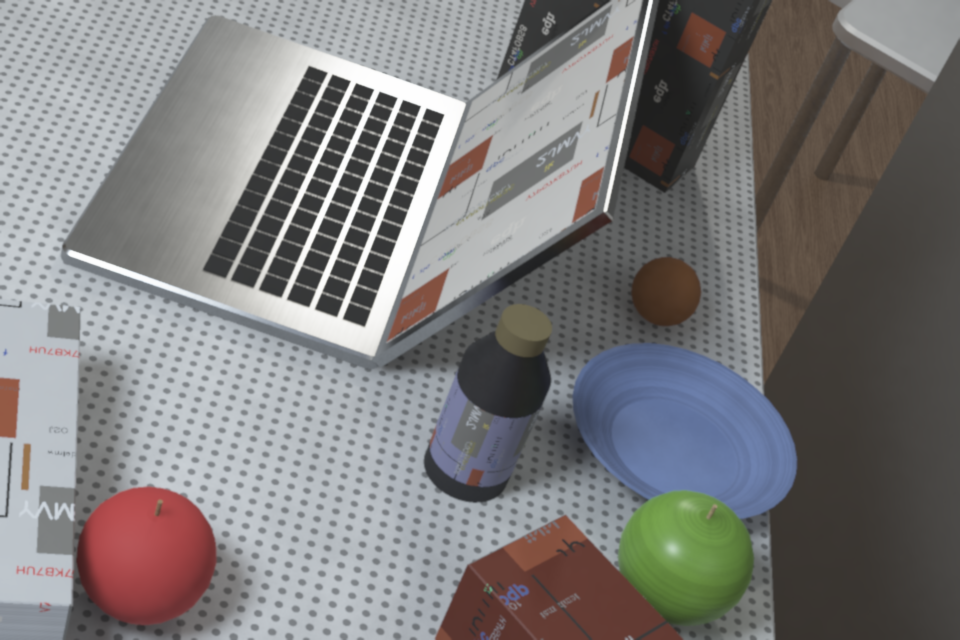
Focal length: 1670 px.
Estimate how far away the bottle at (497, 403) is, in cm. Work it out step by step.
True span ≈ 5.3 cm
Endpoints: (451, 385), (535, 419)
Apparent span = √((535 − 451)² + (419 − 385)²) = 91 px
Distance = focal length × true span ÷ apparent span = 1670 × 5.3 ÷ 91 = 97.3 cm
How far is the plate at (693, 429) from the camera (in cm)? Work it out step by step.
True span ≈ 15.2 cm
Endpoints: (573, 404), (794, 450)
Apparent span = √((794 − 573)² + (450 − 404)²) = 226 px
Distance = focal length × true span ÷ apparent span = 1670 × 15.2 ÷ 226 = 112.3 cm
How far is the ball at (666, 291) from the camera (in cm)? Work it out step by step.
True span ≈ 4.8 cm
Endpoints: (666, 257), (666, 326)
Apparent span = 326 − 257 = 69 px
Distance = focal length × true span ÷ apparent span = 1670 × 4.8 ÷ 69 = 116.2 cm
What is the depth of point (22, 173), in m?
1.114
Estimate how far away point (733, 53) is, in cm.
123.9
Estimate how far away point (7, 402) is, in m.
0.883
